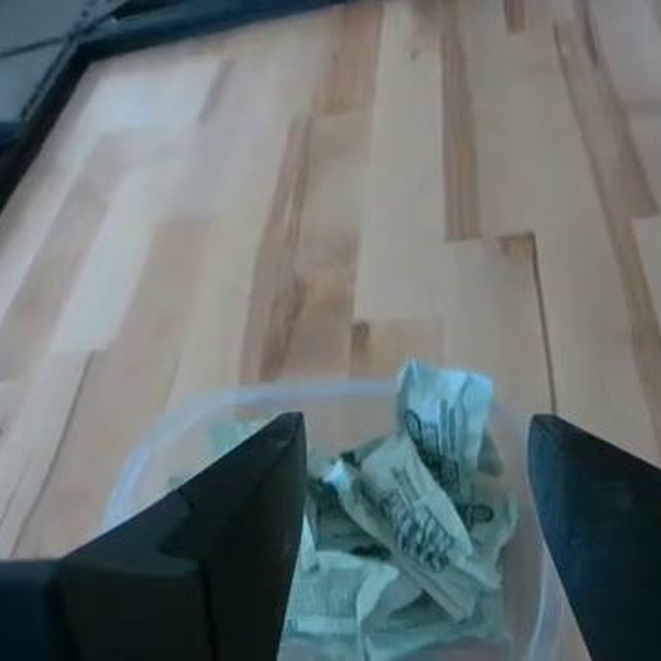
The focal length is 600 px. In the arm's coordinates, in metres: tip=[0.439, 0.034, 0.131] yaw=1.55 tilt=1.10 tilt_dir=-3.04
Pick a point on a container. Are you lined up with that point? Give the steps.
Container: at (349, 406)
Going straight down, the gripper lands at: (469, 585)
Offset right in the image ~ -0.044 m
Offset up in the image ~ 0.090 m
Image right, in the arm's axes = (cos(yaw), sin(yaw)) = (cos(1.55), sin(1.55)) = (0.021, 1.000)
Image up, in the arm's axes = (-sin(yaw), cos(yaw)) = (-1.000, 0.021)
Move = offset right * image right + offset up * image up = -0.044 * (0.021, 1.000) + 0.090 * (-1.000, 0.021) = (-0.091, -0.042) m
Target = tip + move = (0.439, 0.034) + (-0.091, -0.042) = (0.348, -0.008) m
Length of the move = sqrt((-0.091)**2 + (-0.042)**2) = 0.100 m
Lined up (within 0.02 m)? 0.100 >= 0.02, so no
